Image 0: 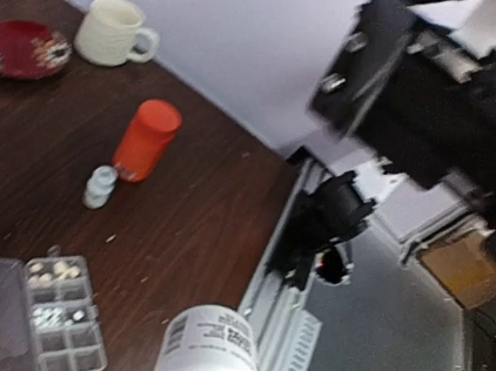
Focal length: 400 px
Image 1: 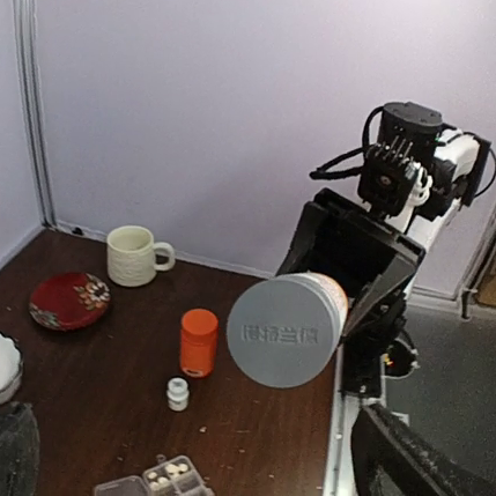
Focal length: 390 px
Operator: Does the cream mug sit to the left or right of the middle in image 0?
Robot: left
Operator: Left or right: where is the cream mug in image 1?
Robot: left
